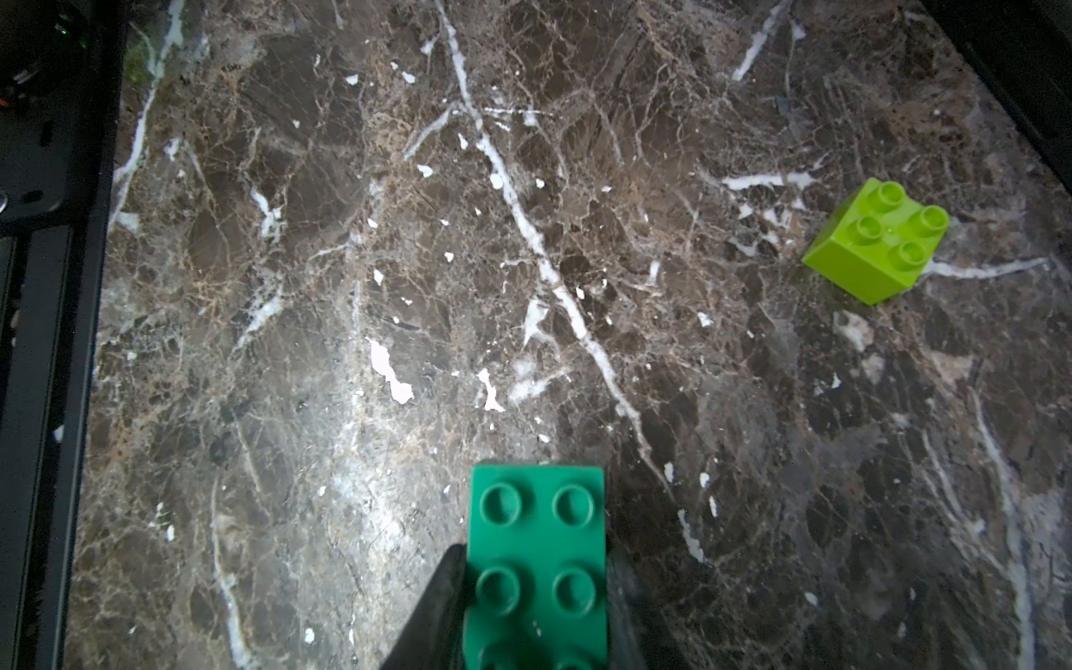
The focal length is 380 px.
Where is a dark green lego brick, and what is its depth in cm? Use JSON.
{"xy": [537, 520], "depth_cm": 8.3}
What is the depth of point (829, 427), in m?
0.14
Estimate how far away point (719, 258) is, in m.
0.16
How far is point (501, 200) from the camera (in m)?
0.18
